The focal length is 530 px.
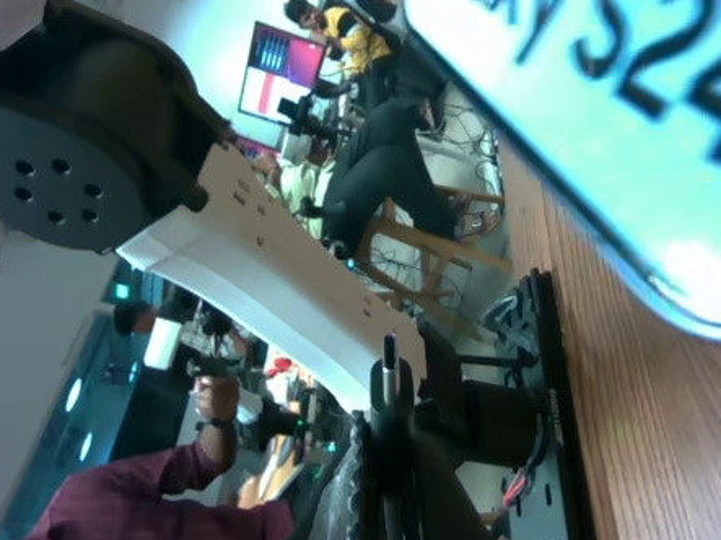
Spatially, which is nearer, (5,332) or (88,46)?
(88,46)

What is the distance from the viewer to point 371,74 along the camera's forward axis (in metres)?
2.988

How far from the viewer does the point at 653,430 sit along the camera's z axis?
0.328 m

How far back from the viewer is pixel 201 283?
0.914 ft

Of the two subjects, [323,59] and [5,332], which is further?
[5,332]

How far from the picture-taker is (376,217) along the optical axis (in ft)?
5.614

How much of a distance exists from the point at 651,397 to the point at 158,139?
329 millimetres

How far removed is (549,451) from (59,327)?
4425mm

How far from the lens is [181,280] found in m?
0.275

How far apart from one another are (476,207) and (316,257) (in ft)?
5.469

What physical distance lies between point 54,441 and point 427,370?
4291 mm

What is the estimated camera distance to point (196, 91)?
262 mm

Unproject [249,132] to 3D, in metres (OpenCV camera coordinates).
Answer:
(-0.506, -0.638, 2.487)

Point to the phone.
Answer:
(703, 119)

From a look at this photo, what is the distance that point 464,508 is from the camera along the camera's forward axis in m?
0.065

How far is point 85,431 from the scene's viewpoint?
3.999 m

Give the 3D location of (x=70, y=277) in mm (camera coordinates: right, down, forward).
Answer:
(-2235, 55, 4286)

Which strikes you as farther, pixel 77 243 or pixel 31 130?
pixel 77 243
